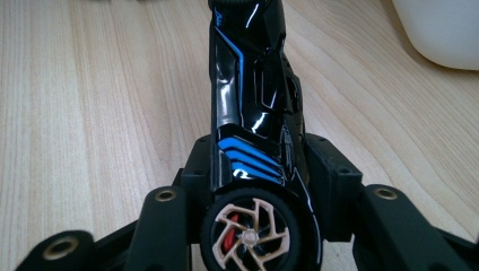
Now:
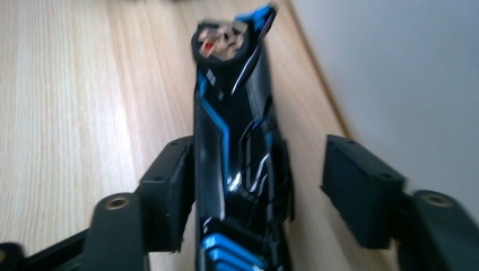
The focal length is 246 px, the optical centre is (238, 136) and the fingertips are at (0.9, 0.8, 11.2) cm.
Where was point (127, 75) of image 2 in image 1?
[86, 77]
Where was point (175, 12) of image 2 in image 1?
[141, 13]
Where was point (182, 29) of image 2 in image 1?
[148, 29]
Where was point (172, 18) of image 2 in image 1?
[137, 18]
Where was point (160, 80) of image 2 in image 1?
[123, 81]
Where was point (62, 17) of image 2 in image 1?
[19, 20]
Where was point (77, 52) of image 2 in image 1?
[33, 55]
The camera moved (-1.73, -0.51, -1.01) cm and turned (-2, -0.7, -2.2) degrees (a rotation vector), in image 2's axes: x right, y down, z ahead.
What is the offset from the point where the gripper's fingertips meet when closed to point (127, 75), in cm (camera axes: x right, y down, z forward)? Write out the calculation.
Match in image 1: (86, 77)
Lens distortion: small
Without the rotation = (86, 77) rotated by (2, 0.7, 2.2) degrees = (91, 63)
Parallax in x = 91 - 127 = -36 px
Pixels from centre = 91 - 238 = -147 px
Depth = (focal length * move right - pixels from centre * move ahead) / parallax = (246 * (-1.73) - (-147) * (-1.01)) / (-36) = (-425.58 - 148.47) / (-36) = -574.05 / (-36) = 15.9 cm
Right of the camera = (x - centre x) * depth / focal length = (127 - 238) * 15.9 / 246 = -7.2 cm
Down from the camera = (y - centre y) * depth / focal length = (75 - 136) * 15.9 / 246 = -3.9 cm
From the fingertips = (right, down, depth) - fingertips = (-7.2, -3.9, 15.9) - (0.9, 0.8, 11.2) = (-8.1, -4.7, 4.7) cm
Would the fingertips close on that exact spot? no
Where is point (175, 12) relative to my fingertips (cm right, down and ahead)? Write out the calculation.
Match in image 1: (141, 13)
Lens distortion: small
Without the rotation = (141, 13) rotated by (2, 0.7, 2.2) degrees = (148, -1)
Parallax in x = 148 - 175 = -27 px
Pixels from centre = 148 - 238 = -90 px
Depth = (focal length * move right - pixels from centre * move ahead) / parallax = (246 * (-1.73) - (-90) * (-1.01)) / (-27) = (-425.58 - 90.9) / (-27) = -516.48 / (-27) = 19.1 cm
Right of the camera = (x - centre x) * depth / focal length = (175 - 238) * 19.1 / 246 = -4.9 cm
Down from the camera = (y - centre y) * depth / focal length = (12 - 136) * 19.1 / 246 = -9.6 cm
From the fingertips = (right, down, depth) - fingertips = (-4.9, -9.6, 19.1) - (0.9, 0.8, 11.2) = (-5.8, -10.4, 7.9) cm
Would the fingertips close on that exact spot? no
